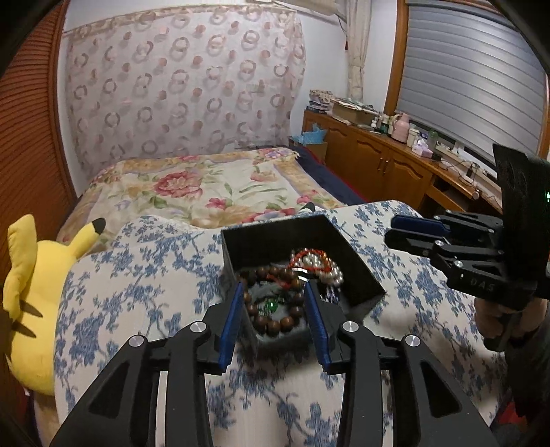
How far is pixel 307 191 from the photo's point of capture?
0.989 meters

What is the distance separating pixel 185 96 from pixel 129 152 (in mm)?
719

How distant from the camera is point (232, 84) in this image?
1.555m

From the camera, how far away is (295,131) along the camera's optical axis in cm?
212.1

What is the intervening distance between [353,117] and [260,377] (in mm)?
1854

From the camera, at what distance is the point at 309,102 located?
6.447 ft

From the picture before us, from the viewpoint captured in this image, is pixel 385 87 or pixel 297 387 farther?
pixel 385 87

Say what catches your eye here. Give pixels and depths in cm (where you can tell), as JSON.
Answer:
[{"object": "black box", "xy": [303, 248], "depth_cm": 27.2}, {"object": "yellow plush toy", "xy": [31, 303]}, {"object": "pearl strand", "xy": [327, 268]}, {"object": "blue-flowered cloth", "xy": [138, 275], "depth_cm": 22.3}, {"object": "floral bedspread", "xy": [213, 185], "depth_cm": 97.7}, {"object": "brown bead bracelet", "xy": [272, 320]}]

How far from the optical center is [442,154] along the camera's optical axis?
1.189 m

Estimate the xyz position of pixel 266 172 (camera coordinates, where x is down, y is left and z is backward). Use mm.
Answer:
(-340, 44, -1131)

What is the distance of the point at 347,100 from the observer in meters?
1.530

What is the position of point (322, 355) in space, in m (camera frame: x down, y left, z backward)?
(0.044, -0.017, -0.067)

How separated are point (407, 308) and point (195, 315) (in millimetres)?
258

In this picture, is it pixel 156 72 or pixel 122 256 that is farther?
pixel 156 72

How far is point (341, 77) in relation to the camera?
1.761m

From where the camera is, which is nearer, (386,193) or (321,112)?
(386,193)

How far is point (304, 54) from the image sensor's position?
153.9 centimetres

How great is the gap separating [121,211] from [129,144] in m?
1.237
